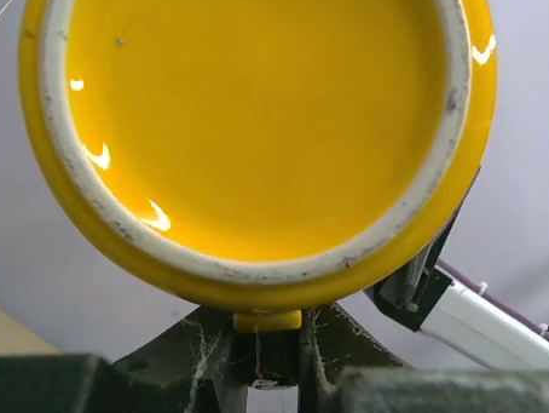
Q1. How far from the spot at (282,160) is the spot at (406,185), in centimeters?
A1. 2.1 centimeters

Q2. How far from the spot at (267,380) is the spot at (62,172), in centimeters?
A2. 5.8 centimeters

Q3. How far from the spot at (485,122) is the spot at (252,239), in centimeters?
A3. 4.3 centimeters

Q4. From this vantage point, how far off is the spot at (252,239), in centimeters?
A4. 7.9 centimeters

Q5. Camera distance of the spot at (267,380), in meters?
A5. 0.101 meters

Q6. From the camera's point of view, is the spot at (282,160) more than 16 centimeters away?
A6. No

